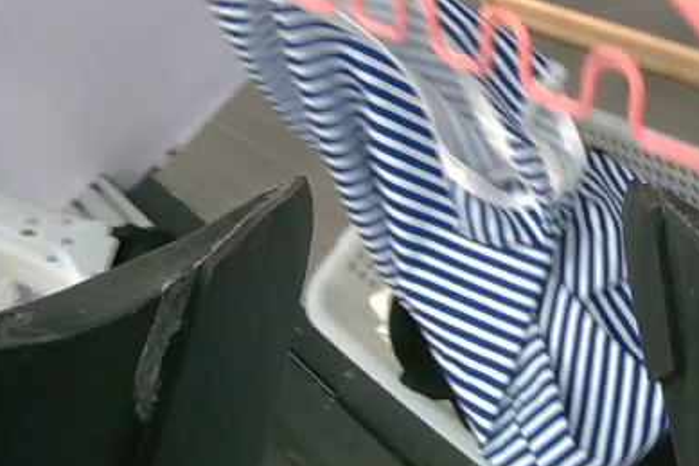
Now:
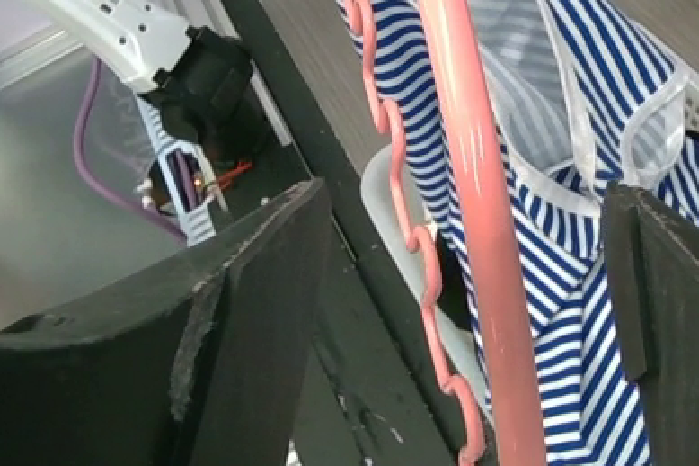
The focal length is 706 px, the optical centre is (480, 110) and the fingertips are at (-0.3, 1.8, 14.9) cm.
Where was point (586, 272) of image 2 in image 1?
[546, 277]
